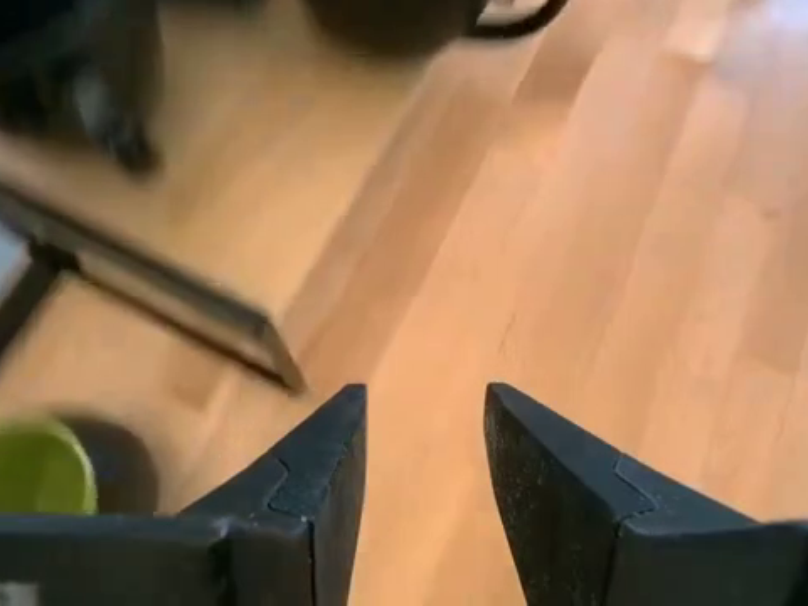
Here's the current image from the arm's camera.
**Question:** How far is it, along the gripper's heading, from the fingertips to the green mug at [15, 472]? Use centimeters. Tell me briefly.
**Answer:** 15.8 cm or so.

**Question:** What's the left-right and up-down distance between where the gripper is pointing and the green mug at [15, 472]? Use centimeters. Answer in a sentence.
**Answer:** Translate 21.3 cm left and 13.6 cm down.

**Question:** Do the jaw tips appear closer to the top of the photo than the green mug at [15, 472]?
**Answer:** Yes.

